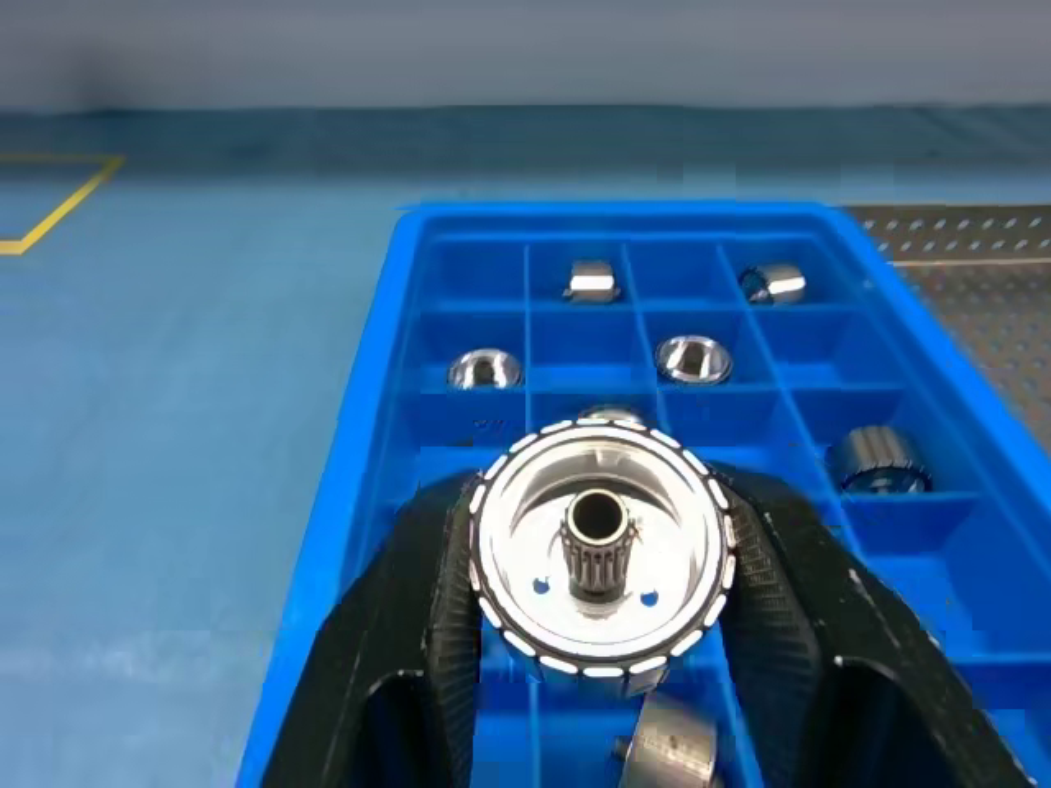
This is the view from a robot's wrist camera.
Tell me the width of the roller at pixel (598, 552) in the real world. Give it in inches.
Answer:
Around 1.3 in, I'd say.
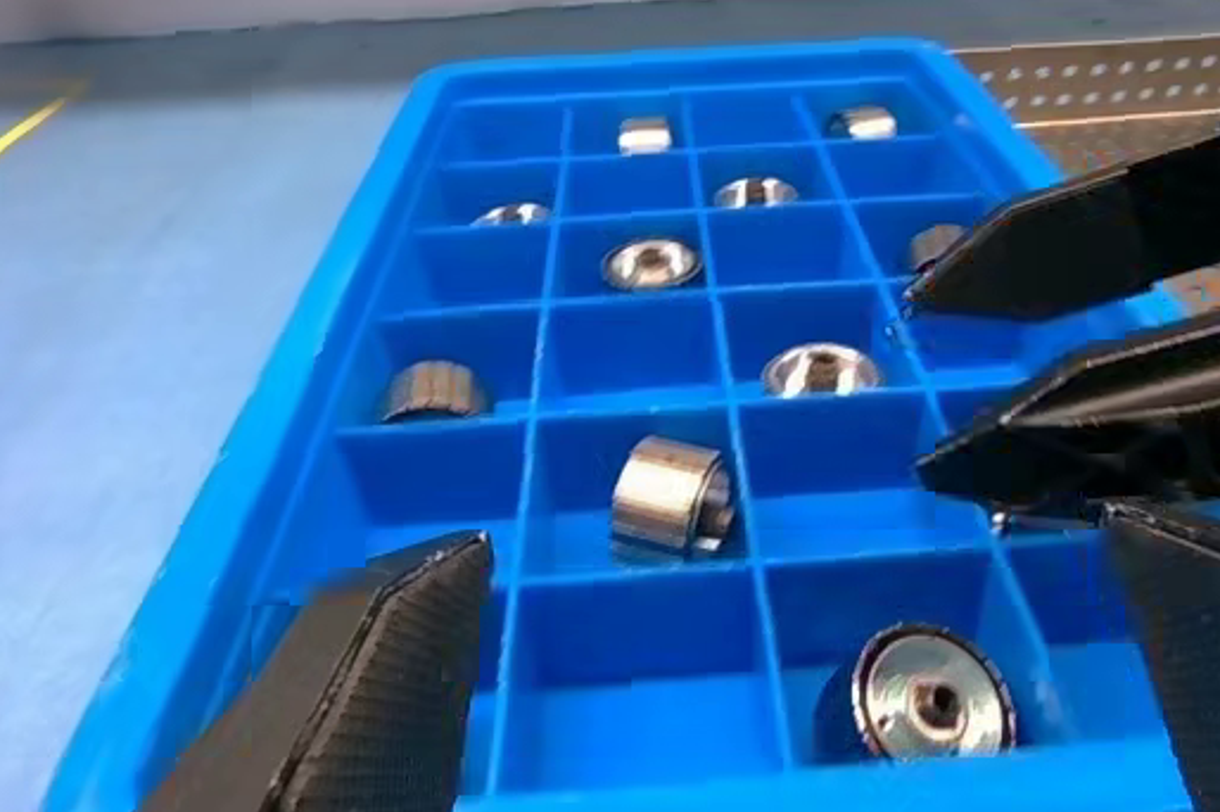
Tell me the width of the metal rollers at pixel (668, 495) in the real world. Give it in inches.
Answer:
Around 1.2 in, I'd say.
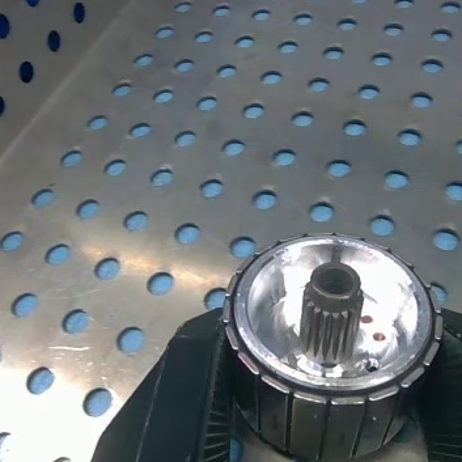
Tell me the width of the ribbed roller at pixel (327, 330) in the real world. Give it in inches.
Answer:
Around 1.3 in, I'd say.
